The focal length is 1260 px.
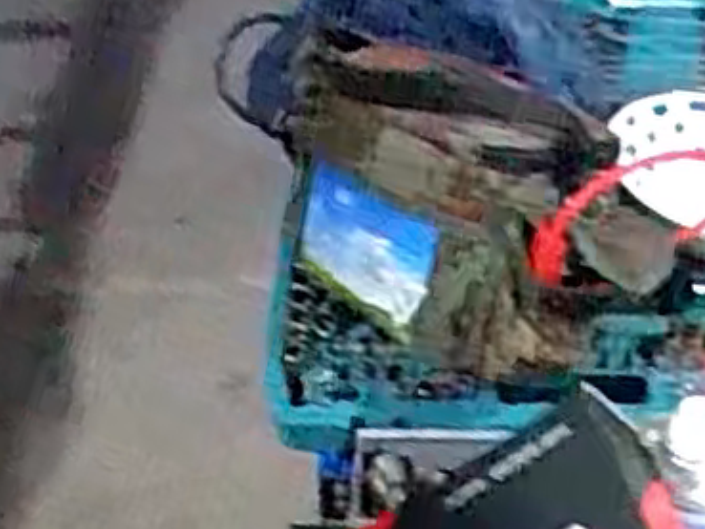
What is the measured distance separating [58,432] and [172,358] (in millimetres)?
216

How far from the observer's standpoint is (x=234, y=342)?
6.746 ft

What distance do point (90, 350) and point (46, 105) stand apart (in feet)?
3.148

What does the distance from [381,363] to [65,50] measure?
83.25 inches

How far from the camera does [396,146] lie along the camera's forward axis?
880mm

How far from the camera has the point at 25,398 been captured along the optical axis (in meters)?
2.039

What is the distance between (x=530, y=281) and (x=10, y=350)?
142.1 centimetres

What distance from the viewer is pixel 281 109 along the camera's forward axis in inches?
39.31

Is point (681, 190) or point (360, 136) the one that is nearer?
point (360, 136)

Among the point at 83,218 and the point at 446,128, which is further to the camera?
the point at 83,218

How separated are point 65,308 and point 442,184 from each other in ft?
4.648

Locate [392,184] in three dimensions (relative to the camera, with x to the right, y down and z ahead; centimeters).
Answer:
(2.8, -5.7, 88.5)

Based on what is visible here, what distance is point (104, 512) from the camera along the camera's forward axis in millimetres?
1872

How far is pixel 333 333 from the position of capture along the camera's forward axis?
0.974m

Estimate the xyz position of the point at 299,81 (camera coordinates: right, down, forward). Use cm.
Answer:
(-4.2, -14.5, 98.9)

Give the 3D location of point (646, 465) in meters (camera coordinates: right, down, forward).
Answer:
(0.131, 0.089, 0.558)

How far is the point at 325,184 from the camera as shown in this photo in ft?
3.047

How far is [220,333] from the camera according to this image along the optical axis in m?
2.076

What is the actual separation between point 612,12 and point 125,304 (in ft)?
3.624

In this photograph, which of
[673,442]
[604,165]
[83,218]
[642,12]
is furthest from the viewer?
[83,218]

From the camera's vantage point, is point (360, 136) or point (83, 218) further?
point (83, 218)

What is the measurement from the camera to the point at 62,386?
6.687 ft

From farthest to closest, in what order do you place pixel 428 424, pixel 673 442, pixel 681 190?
pixel 681 190 > pixel 428 424 > pixel 673 442
